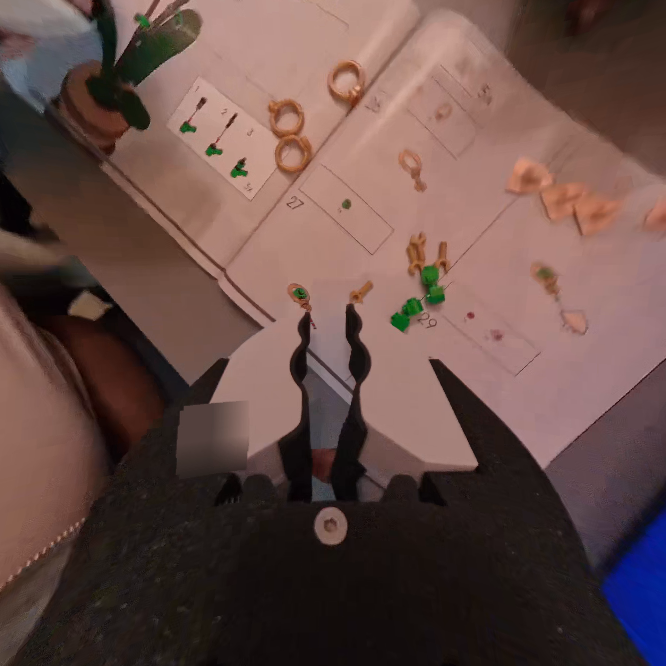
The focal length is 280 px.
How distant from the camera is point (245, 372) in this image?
0.288 feet

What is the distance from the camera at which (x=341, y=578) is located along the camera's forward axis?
0.043 meters

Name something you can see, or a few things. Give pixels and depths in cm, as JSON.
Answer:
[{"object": "booklet", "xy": [468, 360], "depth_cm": 14.2}, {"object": "single gold pin", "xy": [360, 291], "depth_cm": 15.1}]

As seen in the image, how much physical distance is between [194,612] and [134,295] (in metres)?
0.187

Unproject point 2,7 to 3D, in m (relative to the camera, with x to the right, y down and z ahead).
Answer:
(-0.107, -0.106, 0.091)

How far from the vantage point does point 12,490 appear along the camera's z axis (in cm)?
14.6

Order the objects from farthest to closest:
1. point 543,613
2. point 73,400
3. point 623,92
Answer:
point 73,400
point 623,92
point 543,613

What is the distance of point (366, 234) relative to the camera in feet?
0.493

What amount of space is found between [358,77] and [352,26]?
0.094ft

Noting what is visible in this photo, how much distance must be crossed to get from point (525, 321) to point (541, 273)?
0.024m

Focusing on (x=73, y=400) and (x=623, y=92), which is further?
(x=73, y=400)

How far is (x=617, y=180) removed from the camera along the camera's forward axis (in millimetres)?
128

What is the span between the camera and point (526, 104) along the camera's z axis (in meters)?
0.135

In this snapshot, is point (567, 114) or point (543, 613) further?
point (567, 114)

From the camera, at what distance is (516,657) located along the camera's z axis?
3.7 cm

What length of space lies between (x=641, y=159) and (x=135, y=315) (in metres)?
0.280

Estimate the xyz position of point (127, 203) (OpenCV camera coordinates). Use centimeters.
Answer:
(-13.2, -8.3, 17.9)

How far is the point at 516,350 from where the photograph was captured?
0.138 meters
